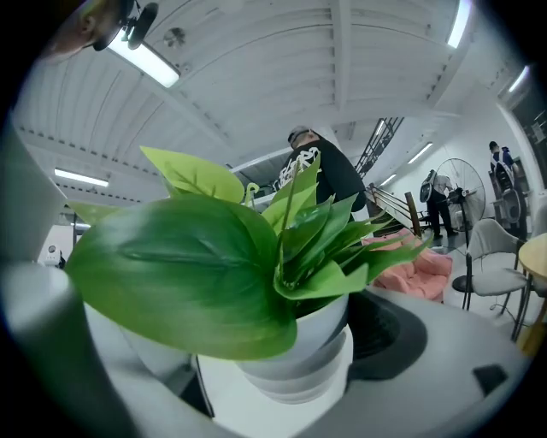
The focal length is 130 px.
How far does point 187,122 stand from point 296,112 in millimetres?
1722

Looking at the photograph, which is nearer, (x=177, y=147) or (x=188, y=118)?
(x=188, y=118)

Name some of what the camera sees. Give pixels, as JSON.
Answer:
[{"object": "white pot", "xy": [299, 347]}]

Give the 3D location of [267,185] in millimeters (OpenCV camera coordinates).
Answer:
(-114, -353, 1370)

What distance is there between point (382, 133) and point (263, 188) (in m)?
4.816

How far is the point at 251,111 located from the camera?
64.19 inches

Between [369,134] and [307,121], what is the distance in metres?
3.748

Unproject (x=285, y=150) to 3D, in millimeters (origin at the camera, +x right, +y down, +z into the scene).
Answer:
(82, -668, 1209)

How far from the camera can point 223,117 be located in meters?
1.615

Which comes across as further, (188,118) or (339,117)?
(339,117)

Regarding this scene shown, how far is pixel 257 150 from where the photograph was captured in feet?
7.551

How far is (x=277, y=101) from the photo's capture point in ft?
5.012

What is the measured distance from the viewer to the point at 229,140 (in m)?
2.057

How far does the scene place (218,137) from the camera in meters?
1.767

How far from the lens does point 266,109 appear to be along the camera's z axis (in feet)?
5.401

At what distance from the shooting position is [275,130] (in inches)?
77.54

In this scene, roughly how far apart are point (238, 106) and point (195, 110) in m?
0.605
